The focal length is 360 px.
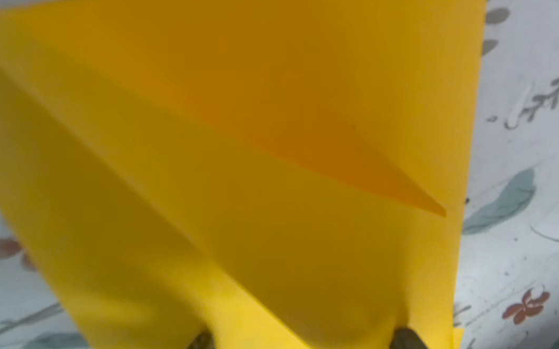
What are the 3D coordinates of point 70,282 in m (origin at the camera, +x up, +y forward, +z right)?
(-0.021, 0.082, -0.044)

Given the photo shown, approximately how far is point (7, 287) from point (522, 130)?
0.397ft

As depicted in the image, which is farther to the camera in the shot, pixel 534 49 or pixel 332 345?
pixel 332 345

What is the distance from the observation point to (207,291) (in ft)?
0.286

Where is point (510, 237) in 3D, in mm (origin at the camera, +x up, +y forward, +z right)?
(-17, 101, 68)

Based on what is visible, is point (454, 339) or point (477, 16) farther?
point (454, 339)

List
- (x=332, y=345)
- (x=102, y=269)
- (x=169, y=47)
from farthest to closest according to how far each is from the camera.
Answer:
(x=332, y=345), (x=102, y=269), (x=169, y=47)

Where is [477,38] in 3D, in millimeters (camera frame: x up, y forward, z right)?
(26, 68, 41)

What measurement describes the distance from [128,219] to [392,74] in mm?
59

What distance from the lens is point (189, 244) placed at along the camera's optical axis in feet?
0.262

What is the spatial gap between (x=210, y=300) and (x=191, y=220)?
0.074 ft

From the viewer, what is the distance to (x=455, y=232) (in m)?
0.092

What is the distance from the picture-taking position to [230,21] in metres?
0.060

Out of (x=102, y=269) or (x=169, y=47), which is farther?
(x=102, y=269)

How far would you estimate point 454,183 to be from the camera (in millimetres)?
84

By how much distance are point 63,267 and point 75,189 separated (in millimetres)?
19

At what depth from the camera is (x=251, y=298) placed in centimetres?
9.0

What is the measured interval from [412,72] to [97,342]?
3.67 inches

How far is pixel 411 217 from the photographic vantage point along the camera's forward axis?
0.279ft

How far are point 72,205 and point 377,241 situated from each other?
6.5cm

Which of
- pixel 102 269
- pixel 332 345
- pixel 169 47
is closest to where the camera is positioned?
pixel 169 47

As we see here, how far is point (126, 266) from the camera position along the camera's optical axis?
8.1 cm

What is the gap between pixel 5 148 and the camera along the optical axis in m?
0.066
